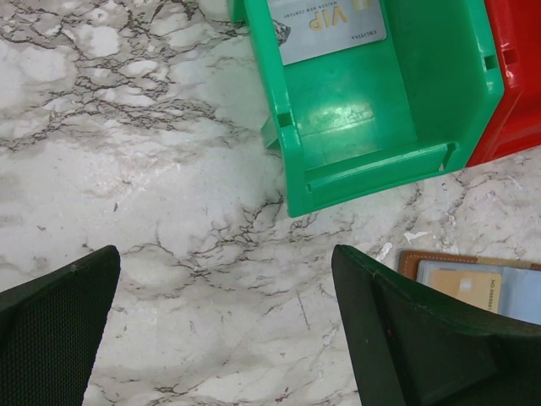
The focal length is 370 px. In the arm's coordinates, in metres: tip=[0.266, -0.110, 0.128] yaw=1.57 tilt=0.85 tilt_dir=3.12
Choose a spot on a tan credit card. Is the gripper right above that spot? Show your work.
Tan credit card: pixel (470, 287)
Where the gripper would land: (227, 228)
Gap right in the image ≈ 0.177 m
Gap up in the image ≈ -0.042 m
Image right, in the arm's axes = (cos(yaw), sin(yaw)) = (cos(1.57), sin(1.57)) = (0.001, 1.000)
Image up, in the arm's axes = (-sin(yaw), cos(yaw)) = (-1.000, 0.001)
Move = gap right × image right + gap up × image up = 0.177 × (0.001, 1.000) + (-0.042) × (-1.000, 0.001) = (0.042, 0.177) m
Target = tip + move = (0.266, -0.110) + (0.042, 0.177) = (0.308, 0.067) m
Length of the move = √(0.042² + 0.177²) = 0.182 m
Lined up (within 0.02 m)? 0.182 ≥ 0.02, so no
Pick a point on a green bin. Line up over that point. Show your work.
Green bin: pixel (383, 106)
Where the gripper would land: (227, 228)
Gap right in the image ≈ 0.111 m
Gap up in the image ≈ 0.089 m
Image right, in the arm's axes = (cos(yaw), sin(yaw)) = (cos(1.57), sin(1.57)) = (0.001, 1.000)
Image up, in the arm's axes = (-sin(yaw), cos(yaw)) = (-1.000, 0.001)
Move = gap right × image right + gap up × image up = 0.111 × (0.001, 1.000) + 0.089 × (-1.000, 0.001) = (-0.089, 0.111) m
Target = tip + move = (0.266, -0.110) + (-0.089, 0.111) = (0.177, 0.001) m
Length of the move = √((-0.089)² + 0.111²) = 0.142 m
Lined up before the move (within 0.02 m)? 0.142 ≥ 0.02, so no
